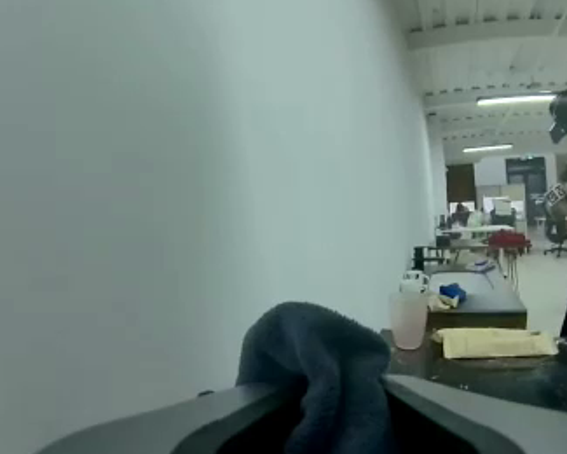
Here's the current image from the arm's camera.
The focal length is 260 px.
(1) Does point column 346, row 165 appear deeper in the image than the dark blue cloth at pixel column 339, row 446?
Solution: yep
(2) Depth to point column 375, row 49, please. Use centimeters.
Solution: about 84.3 cm
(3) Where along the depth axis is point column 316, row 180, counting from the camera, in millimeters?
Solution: about 395 mm
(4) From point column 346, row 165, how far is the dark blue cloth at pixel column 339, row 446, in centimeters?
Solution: about 49.4 cm
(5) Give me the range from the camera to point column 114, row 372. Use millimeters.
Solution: about 143 mm
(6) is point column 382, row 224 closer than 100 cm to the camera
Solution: yep
